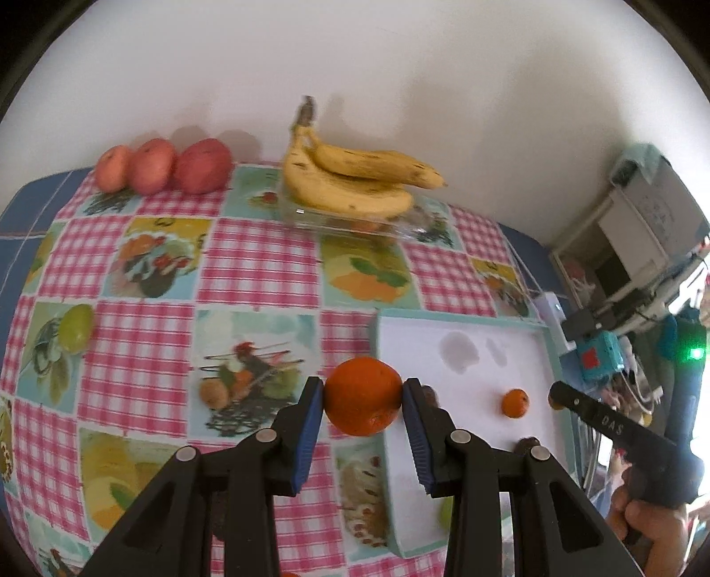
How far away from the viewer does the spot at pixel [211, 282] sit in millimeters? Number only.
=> 241
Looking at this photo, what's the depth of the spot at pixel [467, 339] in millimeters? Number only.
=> 309
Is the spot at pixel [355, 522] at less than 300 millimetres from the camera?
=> yes
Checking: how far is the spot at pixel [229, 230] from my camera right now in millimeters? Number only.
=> 278
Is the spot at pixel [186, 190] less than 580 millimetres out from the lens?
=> yes
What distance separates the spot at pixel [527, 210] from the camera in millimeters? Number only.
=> 495
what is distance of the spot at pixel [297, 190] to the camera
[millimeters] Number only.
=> 253
